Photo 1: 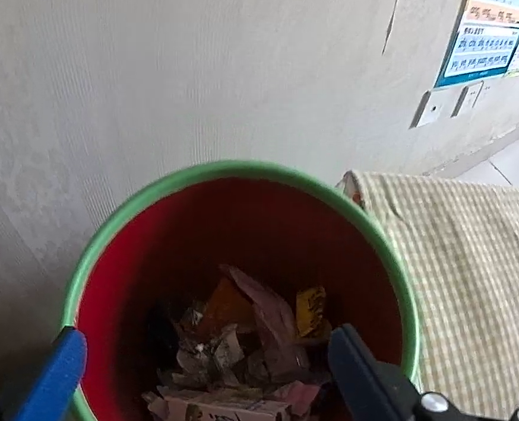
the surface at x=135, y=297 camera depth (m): 0.32
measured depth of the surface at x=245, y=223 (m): 0.33
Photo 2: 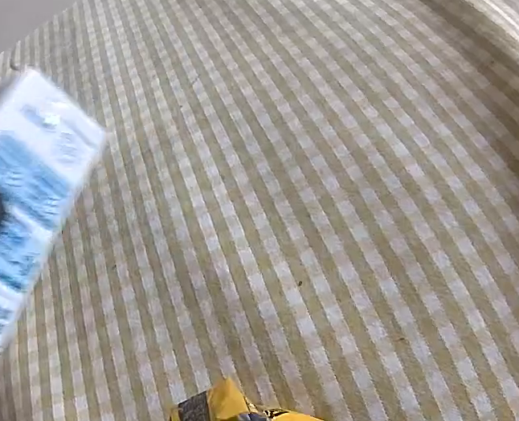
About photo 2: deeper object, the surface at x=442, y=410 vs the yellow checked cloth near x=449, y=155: yellow checked cloth near x=449, y=155
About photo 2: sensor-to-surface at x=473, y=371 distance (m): 0.13
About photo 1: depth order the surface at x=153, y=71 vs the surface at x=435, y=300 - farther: surface at x=153, y=71
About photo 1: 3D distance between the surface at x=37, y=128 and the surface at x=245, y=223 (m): 0.21
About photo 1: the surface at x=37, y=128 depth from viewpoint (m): 0.28
